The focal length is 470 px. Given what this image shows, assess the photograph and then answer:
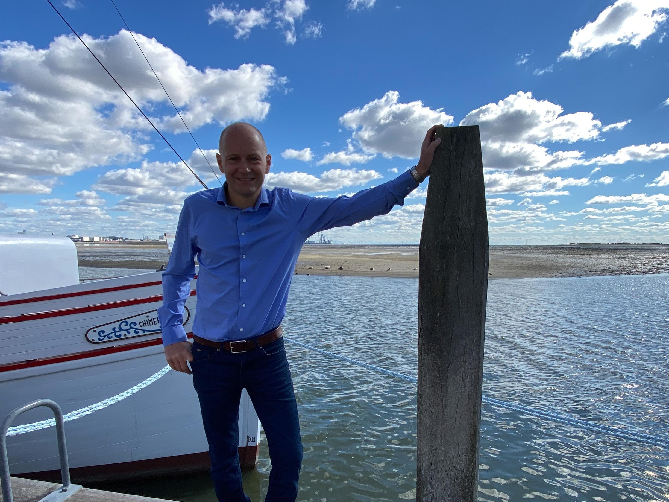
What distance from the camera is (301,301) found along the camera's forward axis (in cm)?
2319

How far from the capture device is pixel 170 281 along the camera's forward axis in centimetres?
275

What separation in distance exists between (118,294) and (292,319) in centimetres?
1218

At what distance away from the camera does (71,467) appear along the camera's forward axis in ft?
19.0

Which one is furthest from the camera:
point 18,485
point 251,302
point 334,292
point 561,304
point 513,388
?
point 334,292

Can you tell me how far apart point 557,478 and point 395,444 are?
2315 mm

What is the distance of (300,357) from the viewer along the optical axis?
12.1 metres

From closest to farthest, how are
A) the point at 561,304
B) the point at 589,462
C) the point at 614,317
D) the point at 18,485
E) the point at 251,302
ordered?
the point at 251,302 < the point at 18,485 < the point at 589,462 < the point at 614,317 < the point at 561,304

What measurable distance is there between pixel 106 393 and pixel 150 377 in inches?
23.3

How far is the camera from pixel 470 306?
99.3 inches

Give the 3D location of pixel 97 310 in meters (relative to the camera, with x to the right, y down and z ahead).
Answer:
(-2.73, 0.71, 5.59)

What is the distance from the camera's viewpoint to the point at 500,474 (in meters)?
6.03

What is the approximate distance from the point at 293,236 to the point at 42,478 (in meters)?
5.61

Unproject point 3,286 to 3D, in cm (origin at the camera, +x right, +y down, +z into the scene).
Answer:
(-492, 58, 731)

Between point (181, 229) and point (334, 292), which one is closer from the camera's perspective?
point (181, 229)

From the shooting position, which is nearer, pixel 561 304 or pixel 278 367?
pixel 278 367

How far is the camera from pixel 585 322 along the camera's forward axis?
16246mm

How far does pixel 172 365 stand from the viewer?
104 inches

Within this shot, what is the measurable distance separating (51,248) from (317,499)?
6.02 metres

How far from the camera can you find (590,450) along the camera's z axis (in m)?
6.68

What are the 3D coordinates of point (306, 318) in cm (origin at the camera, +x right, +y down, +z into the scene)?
(-103, 267, 1818)

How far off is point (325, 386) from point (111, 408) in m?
4.84
